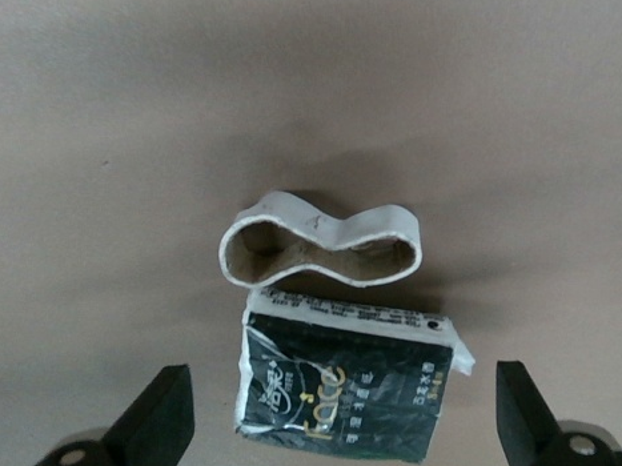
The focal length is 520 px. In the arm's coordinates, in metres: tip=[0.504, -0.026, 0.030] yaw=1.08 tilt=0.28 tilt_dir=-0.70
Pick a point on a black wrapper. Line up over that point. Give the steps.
Black wrapper: at (345, 380)
Going straight down, the gripper lands at: (349, 339)
Gap right in the picture ~ -0.001 m
Gap up in the picture ~ -0.014 m
Picture right, in the arm's axes = (cos(yaw), sin(yaw)) = (cos(1.08), sin(1.08)) = (0.471, 0.882)
Picture up, in the arm's axes = (-sin(yaw), cos(yaw)) = (-0.882, 0.471)
Move = gap right * picture right + gap up * picture up = -0.001 * (0.471, 0.882) + (-0.014) * (-0.882, 0.471) = (0.012, -0.007) m
New position = tip + move = (0.504, -0.026) + (0.012, -0.007) = (0.516, -0.033) m
Length of the move = sqrt(0.012**2 + (-0.007)**2) = 0.014 m
Lined up before moving (within 0.02 m)? 0.014 < 0.02, so yes
